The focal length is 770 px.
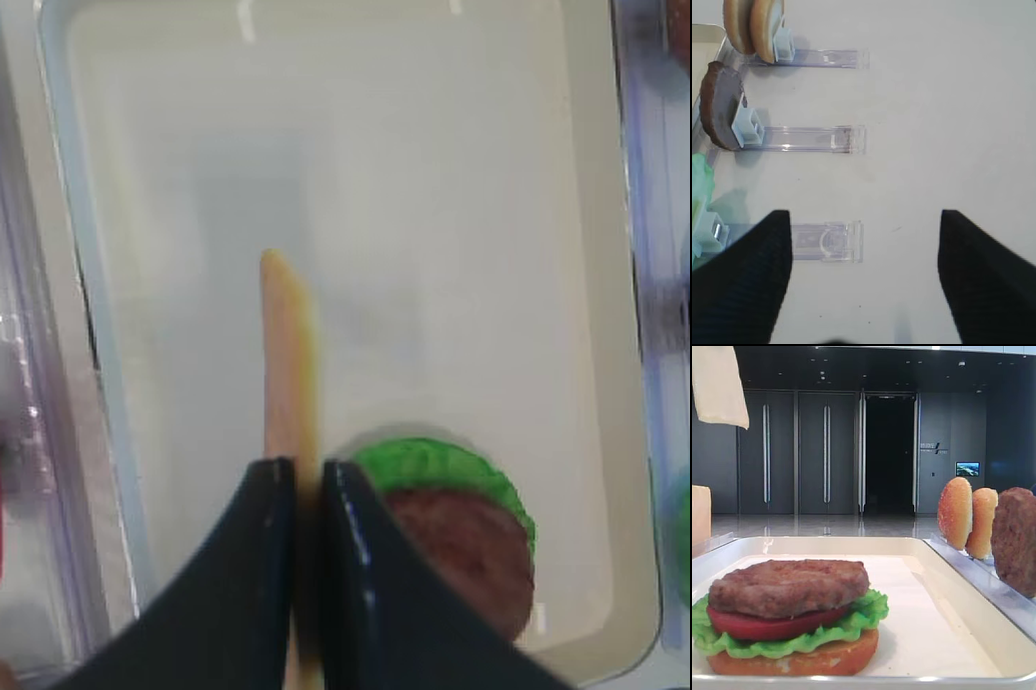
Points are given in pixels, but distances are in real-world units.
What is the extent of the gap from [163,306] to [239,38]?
12.2 cm

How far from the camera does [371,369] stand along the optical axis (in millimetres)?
367

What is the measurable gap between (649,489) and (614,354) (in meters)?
0.068

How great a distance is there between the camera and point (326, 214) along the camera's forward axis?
35.3cm

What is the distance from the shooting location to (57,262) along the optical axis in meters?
0.320

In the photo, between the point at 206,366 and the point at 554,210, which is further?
the point at 554,210

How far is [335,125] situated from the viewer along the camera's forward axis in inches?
13.75

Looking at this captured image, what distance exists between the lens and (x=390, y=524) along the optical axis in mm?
97

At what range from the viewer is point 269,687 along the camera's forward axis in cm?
7.5

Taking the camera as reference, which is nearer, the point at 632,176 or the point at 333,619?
the point at 333,619

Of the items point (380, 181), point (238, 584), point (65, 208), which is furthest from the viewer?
point (380, 181)

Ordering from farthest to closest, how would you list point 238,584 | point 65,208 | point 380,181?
point 380,181 → point 65,208 → point 238,584

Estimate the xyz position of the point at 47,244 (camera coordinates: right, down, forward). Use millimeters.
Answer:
(-124, -42, 319)

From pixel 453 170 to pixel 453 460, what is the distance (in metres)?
0.135

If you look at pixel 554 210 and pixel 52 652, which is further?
pixel 554 210

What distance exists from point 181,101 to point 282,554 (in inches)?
10.90

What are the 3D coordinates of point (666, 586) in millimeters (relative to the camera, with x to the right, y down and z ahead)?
(165, 123, 417)

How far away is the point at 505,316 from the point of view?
383 millimetres

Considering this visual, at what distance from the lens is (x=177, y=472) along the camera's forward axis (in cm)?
34.6

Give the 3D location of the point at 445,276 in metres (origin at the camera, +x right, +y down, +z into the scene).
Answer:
(0.048, -0.033, 0.372)

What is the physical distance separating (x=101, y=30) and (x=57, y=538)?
0.713 feet

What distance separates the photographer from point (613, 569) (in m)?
0.418

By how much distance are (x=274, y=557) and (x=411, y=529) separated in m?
0.255
